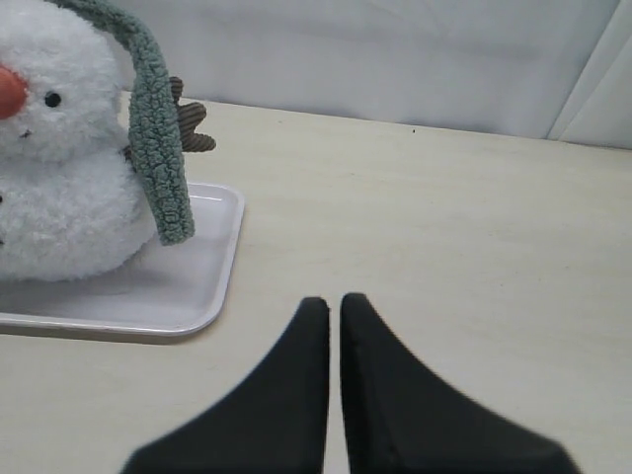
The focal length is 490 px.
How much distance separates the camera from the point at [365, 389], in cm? 7.4cm
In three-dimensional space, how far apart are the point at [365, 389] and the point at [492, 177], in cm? 58.2cm
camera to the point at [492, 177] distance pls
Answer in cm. 61.1cm
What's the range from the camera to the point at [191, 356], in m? 0.334m
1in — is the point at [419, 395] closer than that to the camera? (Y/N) N
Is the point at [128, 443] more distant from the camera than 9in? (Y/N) Y
